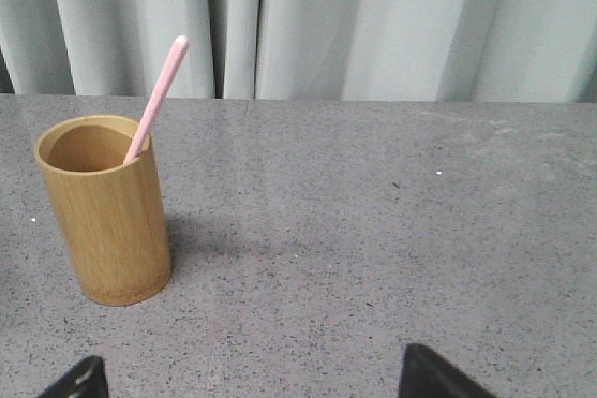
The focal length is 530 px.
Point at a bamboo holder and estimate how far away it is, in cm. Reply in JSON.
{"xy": [107, 204], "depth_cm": 35.3}
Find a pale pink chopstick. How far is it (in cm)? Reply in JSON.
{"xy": [181, 43], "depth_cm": 28.7}
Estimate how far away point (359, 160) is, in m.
0.583
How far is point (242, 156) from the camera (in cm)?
59.1
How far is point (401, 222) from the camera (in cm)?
50.1
